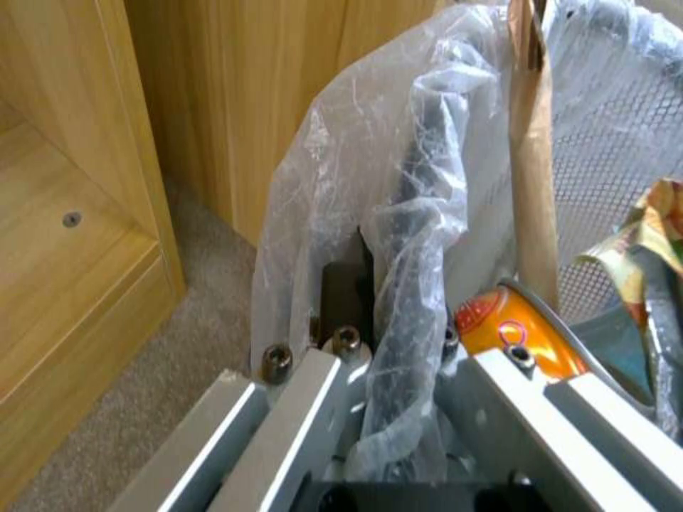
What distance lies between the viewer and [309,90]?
288 mm

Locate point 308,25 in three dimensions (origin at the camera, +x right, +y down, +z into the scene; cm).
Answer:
(-2.4, -13.1, 25.6)

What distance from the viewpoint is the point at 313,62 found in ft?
0.886

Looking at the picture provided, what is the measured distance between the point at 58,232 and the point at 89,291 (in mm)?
66

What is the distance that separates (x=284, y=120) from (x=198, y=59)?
109mm

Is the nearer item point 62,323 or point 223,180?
point 62,323

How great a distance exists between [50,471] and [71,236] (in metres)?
0.164

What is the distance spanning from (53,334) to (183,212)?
210mm

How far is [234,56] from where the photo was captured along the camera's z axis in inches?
12.25

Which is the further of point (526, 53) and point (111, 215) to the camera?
point (111, 215)

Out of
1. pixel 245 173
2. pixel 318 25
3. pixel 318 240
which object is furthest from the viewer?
pixel 245 173

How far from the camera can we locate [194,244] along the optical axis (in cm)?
44.3

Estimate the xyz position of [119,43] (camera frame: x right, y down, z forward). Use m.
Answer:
(-0.152, -0.111, 0.235)

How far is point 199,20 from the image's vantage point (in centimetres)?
31.3

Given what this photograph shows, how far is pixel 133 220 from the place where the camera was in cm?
34.2

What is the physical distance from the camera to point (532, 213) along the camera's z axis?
0.499ft

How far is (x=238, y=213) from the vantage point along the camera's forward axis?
1.412 feet

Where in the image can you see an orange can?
(498, 333)
